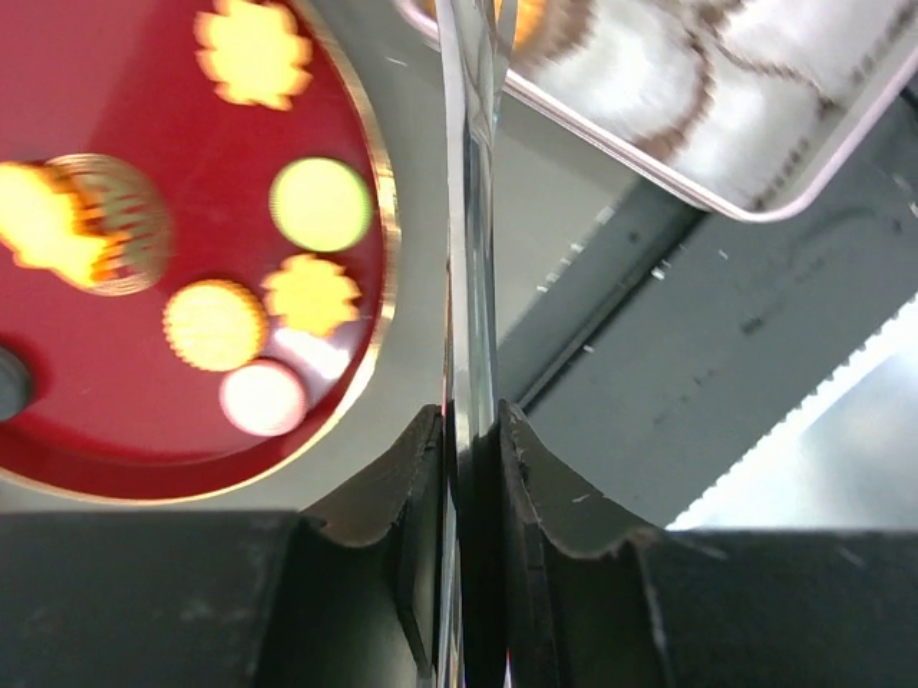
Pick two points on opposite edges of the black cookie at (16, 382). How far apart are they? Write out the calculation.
True size ≈ 3.1 cm
Endpoints: (16, 357), (16, 414)
Size in the image = 414 - 357 = 57 px
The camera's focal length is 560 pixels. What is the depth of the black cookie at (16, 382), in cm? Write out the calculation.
Depth = focal length · true size / size in the image = 560 · 3.1 / 57 = 30.5 cm
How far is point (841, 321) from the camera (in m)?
0.292
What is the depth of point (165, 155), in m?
0.267
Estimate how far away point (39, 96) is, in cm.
25.8
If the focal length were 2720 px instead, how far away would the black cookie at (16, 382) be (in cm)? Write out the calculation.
Depth = focal length · true size / size in the image = 2720 · 3.1 / 57 = 147.9 cm
